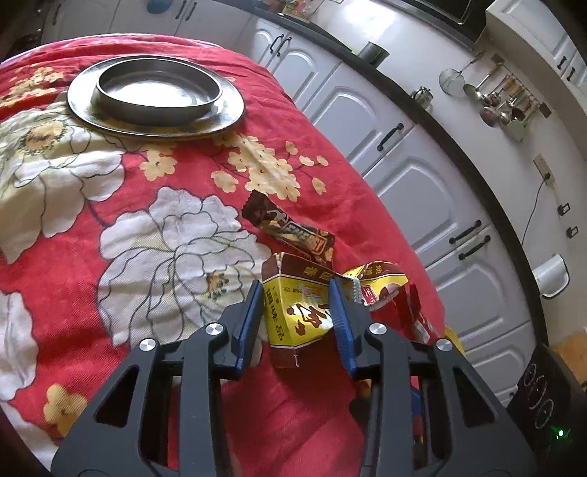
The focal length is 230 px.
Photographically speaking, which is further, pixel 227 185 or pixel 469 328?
pixel 469 328

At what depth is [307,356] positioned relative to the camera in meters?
0.122

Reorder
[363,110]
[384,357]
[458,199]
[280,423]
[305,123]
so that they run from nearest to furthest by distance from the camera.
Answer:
1. [384,357]
2. [280,423]
3. [305,123]
4. [458,199]
5. [363,110]

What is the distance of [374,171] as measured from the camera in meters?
0.746

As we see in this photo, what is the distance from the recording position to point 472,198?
0.525 m

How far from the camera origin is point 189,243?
0.388 feet

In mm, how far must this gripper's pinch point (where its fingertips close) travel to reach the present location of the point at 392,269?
78

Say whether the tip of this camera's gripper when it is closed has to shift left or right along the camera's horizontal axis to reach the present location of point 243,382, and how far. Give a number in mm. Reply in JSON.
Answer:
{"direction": "left", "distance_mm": 25}

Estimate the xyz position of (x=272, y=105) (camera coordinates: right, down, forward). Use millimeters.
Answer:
(-28, -172, 268)

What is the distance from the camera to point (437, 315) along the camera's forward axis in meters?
0.237

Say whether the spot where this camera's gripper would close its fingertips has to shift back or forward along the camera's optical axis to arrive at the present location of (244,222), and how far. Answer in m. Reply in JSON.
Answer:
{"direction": "forward", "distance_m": 0.022}

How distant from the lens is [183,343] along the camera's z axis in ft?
0.245

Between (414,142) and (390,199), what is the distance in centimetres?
21.7

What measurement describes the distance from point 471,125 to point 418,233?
2.597 ft

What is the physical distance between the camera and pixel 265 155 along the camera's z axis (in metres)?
0.204

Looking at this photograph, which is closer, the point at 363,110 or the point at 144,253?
the point at 144,253

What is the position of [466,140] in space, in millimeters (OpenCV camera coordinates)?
(921, -496, 868)

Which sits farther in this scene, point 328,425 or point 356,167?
point 356,167

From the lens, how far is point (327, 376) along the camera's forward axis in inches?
4.75

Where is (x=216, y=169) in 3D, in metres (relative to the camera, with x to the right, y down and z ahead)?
(-0.059, -0.049, 0.162)

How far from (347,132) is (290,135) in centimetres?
62.7

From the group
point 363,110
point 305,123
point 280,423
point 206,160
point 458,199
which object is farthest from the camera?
point 363,110

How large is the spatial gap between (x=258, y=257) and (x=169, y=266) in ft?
0.188

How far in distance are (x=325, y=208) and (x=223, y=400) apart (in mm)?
178

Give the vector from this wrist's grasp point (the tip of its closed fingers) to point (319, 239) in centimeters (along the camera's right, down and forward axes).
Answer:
(2.0, -3.1, 3.5)

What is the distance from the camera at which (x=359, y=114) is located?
28.32 inches

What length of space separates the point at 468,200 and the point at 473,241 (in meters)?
0.131
